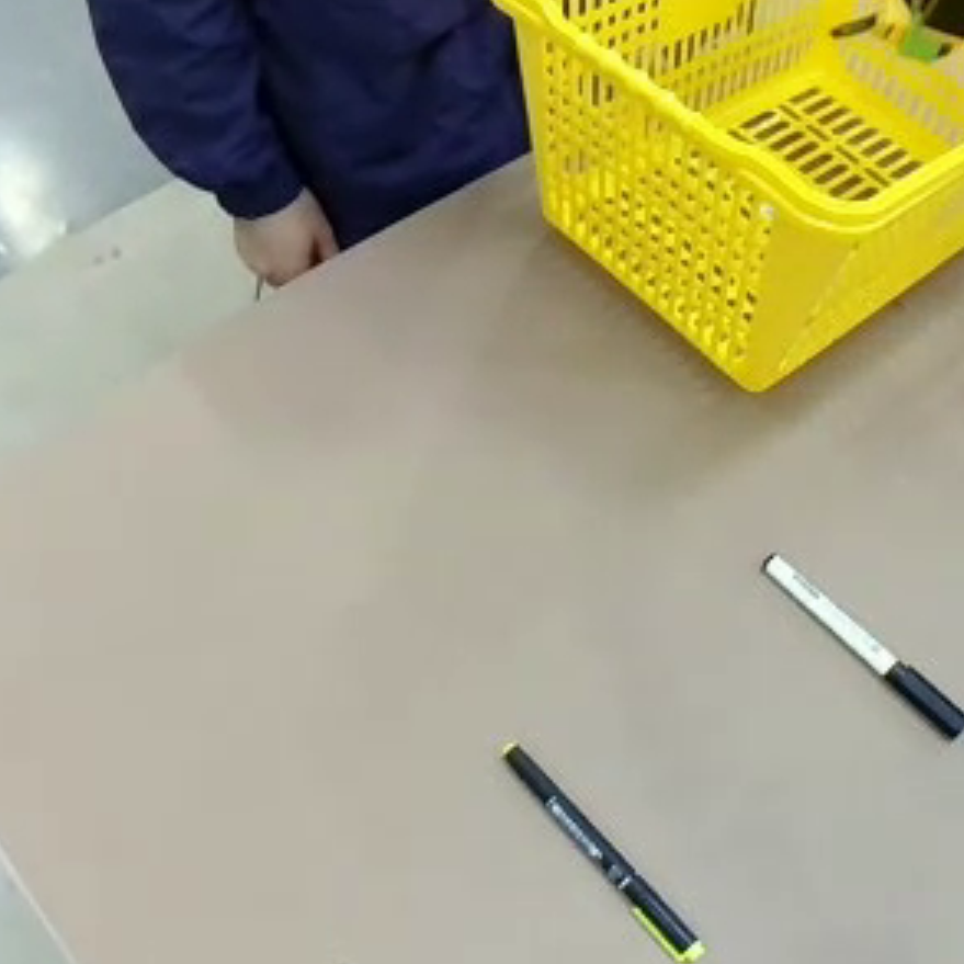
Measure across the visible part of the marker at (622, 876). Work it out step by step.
True size ~ 13.2 cm
Opposite edges: (510, 748), (694, 958)
Size in pixels = sqrt((694 - 510)**2 + (958 - 748)**2) = 279 px
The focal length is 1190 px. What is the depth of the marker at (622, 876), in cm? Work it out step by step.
Depth = focal length * true size / size in pixels = 1190 * 13.2 / 279 = 56.3 cm
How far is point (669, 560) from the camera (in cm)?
62.7
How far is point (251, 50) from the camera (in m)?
0.759
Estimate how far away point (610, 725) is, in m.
0.582
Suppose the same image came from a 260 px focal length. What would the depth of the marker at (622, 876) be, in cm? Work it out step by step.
Depth = focal length * true size / size in pixels = 260 * 13.2 / 279 = 12.3 cm
